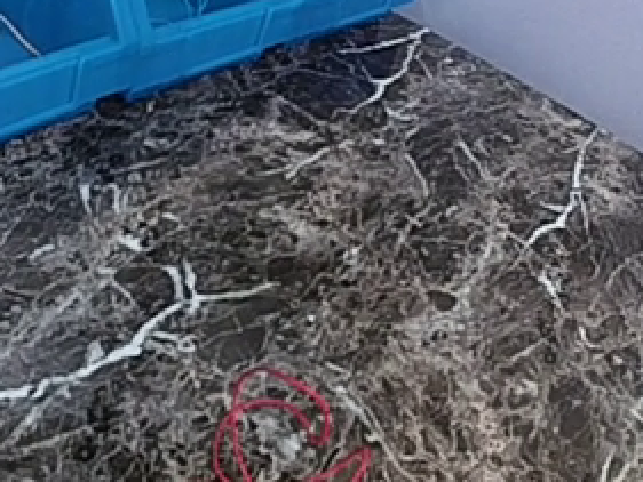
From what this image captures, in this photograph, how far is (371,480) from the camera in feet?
1.085

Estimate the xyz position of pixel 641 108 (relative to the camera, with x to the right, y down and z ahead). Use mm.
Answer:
(294, -113, 669)

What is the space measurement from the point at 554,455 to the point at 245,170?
23.9 centimetres

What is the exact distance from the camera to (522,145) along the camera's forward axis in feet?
1.863

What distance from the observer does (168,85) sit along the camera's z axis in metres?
0.490

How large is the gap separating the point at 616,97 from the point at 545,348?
350 mm

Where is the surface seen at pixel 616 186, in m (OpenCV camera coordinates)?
(0.222, -0.037, 0.562)

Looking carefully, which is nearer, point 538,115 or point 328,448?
point 328,448

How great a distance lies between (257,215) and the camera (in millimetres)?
436

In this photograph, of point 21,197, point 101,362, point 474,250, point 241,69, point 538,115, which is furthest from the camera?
point 538,115

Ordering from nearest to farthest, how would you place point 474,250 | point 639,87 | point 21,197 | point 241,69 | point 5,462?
point 5,462 < point 21,197 < point 474,250 < point 241,69 < point 639,87

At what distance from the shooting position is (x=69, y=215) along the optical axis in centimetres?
39.7

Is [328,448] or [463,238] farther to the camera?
[463,238]

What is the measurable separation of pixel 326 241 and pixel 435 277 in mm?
65

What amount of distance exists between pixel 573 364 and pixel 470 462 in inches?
3.88

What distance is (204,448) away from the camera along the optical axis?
320mm

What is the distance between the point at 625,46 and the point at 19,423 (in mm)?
581

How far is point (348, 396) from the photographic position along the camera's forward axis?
36.1cm

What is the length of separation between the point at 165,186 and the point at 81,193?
0.049 m

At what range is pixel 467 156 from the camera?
536 mm

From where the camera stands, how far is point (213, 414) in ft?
1.095

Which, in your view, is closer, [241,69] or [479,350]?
[479,350]

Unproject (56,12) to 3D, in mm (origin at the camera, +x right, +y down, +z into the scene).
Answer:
(-162, -141, 451)
